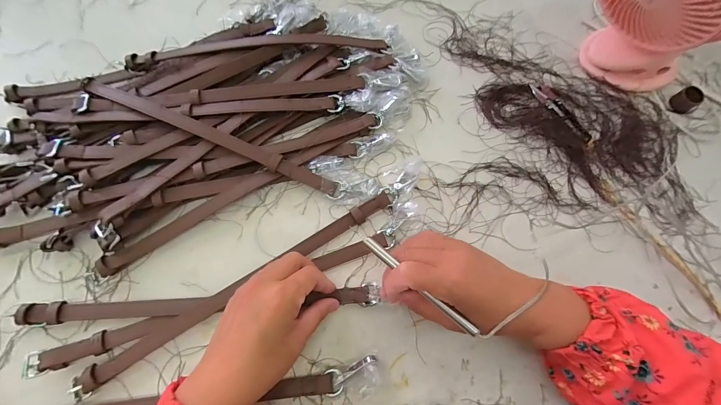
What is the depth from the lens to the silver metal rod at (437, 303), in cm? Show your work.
Edges: (364, 239), (478, 335)
True size parallel to the image plane ~ 12.9 cm
Size in the image = sqrt((478 - 364)**2 + (335 - 239)**2) = 149 px
Focal length ~ 310 px
Distance = focal length * true size / size in the image = 310 * 12.9 / 149 = 26.8 cm
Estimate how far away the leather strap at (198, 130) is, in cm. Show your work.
Edges: (86, 84), (336, 187)
True size parallel to the image plane ~ 30.4 cm
Size in the image = sqrt((336 - 86)**2 + (187 - 84)**2) = 270 px
Distance = focal length * true size / size in the image = 310 * 30.4 / 270 = 34.9 cm
